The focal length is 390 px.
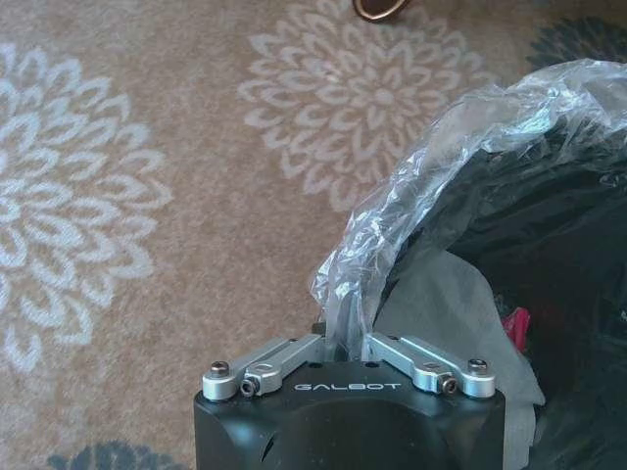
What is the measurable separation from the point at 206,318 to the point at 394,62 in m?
0.519

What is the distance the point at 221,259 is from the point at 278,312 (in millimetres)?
101

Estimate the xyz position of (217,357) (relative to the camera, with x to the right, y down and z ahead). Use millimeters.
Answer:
(-117, 141, 464)

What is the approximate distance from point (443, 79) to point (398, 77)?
0.084 metres

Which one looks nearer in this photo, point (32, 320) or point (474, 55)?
point (32, 320)

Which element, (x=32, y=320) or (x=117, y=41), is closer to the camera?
(x=32, y=320)

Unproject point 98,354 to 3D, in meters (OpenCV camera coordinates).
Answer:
(-0.250, 0.132, 0.442)

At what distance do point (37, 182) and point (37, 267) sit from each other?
0.370 feet

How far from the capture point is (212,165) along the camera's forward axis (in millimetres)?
539

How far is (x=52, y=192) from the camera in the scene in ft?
1.600

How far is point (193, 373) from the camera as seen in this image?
454mm

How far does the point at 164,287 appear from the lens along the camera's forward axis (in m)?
0.478

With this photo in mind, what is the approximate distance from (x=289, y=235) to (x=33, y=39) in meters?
0.462

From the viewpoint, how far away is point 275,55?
617 millimetres

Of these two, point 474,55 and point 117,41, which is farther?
point 474,55

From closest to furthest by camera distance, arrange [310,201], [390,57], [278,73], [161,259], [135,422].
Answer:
[135,422] < [161,259] < [310,201] < [278,73] < [390,57]

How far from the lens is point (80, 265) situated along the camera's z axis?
1.533ft

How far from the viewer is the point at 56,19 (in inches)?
22.18

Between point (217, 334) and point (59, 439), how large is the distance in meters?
0.194

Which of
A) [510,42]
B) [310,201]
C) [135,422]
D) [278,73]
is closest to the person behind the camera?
[135,422]

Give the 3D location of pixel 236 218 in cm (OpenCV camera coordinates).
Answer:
(-10.6, -3.0, 52.2)

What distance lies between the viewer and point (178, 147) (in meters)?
0.538

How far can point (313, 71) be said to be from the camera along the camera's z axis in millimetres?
621
